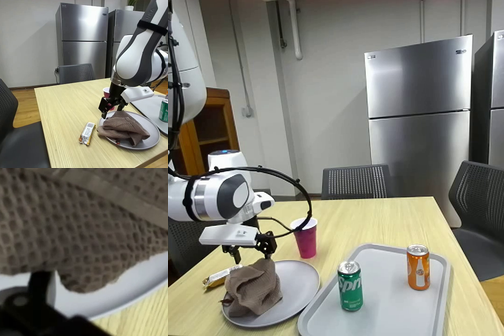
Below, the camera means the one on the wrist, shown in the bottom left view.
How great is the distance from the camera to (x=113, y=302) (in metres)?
0.252

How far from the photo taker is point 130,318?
0.906ft

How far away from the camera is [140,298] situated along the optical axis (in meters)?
0.244

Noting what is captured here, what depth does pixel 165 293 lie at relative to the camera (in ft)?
0.867

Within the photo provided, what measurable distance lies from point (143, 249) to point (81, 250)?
0.080 ft

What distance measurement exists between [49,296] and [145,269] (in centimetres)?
12.6

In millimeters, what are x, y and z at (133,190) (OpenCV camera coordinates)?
(17, -21, 126)

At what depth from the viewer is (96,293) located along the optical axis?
0.251 m

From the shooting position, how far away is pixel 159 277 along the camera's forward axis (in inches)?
9.40

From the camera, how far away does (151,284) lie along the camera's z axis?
0.242 m

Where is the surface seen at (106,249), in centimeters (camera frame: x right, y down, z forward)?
(0.8, -0.1, 13.6)

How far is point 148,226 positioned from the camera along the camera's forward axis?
137mm

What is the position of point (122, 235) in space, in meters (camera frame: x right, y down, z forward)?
(0.014, -0.006, 0.135)

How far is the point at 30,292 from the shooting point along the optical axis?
11.9cm
